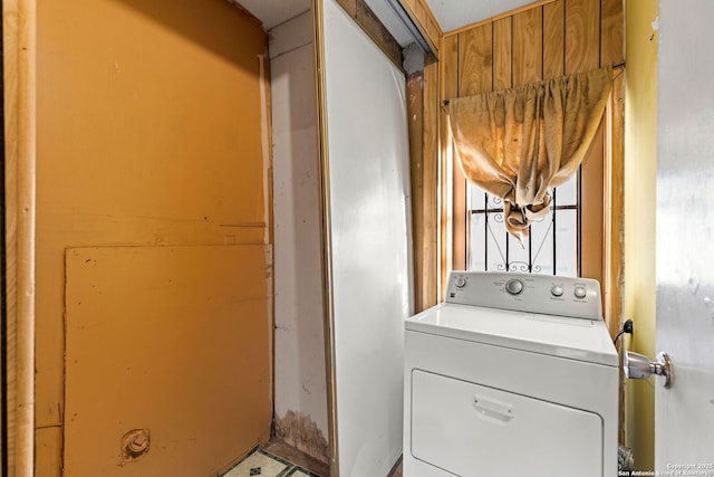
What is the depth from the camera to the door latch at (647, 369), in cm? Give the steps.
Opposite edges: (623, 369), (672, 369)
Physical span across the view ≈ 8.8 cm
Span in pixels = 672 − 623 = 49 px
Focal length ≈ 310 px
Depth = focal length × physical span ÷ span in pixels = 310 × 8.8 ÷ 49 = 55.7 cm
